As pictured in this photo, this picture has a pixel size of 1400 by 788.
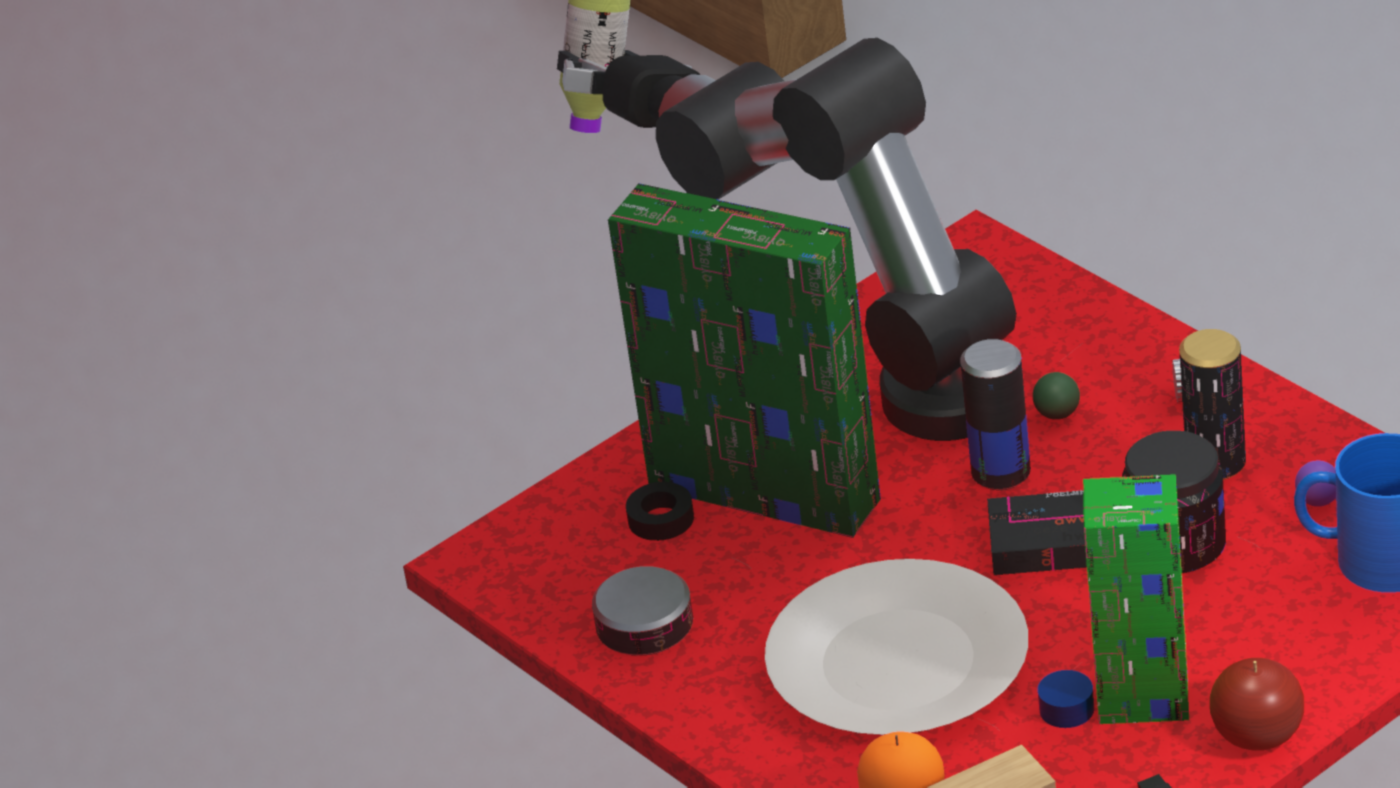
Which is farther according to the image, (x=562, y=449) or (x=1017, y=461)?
(x=562, y=449)

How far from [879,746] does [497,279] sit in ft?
6.232

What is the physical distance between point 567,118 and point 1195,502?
2035 millimetres

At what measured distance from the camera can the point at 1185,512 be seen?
373.9 centimetres

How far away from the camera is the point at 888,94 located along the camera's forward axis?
3866mm

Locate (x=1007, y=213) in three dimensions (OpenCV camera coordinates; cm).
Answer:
(37.4, -21.9, 536.3)

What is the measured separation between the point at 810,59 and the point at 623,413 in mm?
734

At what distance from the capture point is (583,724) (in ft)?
15.472

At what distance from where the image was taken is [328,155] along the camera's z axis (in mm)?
5628

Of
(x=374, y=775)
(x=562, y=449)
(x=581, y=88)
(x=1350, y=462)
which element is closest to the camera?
(x=1350, y=462)

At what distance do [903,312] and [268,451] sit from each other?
1.437 meters

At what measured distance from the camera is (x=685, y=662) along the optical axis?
12.364ft

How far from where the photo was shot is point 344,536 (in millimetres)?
5014

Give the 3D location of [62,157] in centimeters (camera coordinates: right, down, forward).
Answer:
(-82.3, -30.5, 569.4)

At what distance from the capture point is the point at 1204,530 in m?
3.759

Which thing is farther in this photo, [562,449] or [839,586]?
[562,449]

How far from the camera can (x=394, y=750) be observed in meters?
4.717
